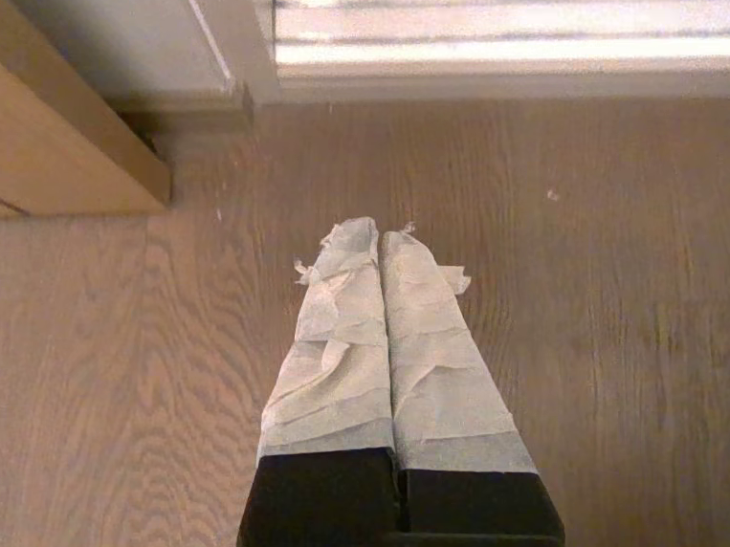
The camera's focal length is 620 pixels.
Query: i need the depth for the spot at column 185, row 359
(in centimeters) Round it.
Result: 63 centimetres
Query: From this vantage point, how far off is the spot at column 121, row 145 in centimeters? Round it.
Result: 51 centimetres
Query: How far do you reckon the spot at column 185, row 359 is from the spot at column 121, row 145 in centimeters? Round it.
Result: 23 centimetres
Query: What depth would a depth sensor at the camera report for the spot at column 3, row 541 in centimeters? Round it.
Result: 60 centimetres
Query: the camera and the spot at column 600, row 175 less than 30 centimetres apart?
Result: nope
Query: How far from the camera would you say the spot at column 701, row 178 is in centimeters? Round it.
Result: 67 centimetres
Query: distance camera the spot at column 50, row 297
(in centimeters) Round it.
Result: 64 centimetres
